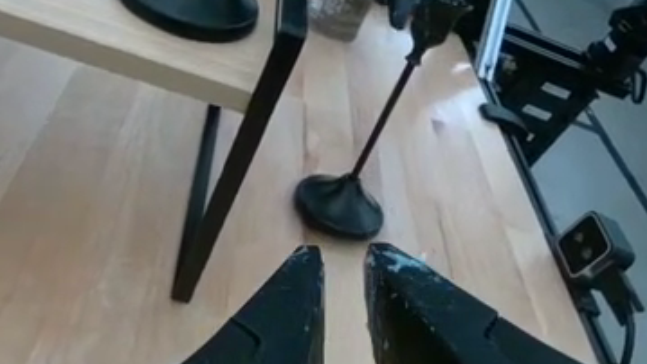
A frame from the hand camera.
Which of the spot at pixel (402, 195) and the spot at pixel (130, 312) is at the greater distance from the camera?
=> The spot at pixel (402, 195) is farther.
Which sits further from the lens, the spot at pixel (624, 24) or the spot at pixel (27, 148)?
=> The spot at pixel (624, 24) is the more distant one.
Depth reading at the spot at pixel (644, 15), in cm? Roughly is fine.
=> Around 84 centimeters.
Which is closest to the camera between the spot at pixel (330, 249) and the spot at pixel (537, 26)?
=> The spot at pixel (330, 249) is nearer.
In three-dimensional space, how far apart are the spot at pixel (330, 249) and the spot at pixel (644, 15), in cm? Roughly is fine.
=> Approximately 69 centimeters.
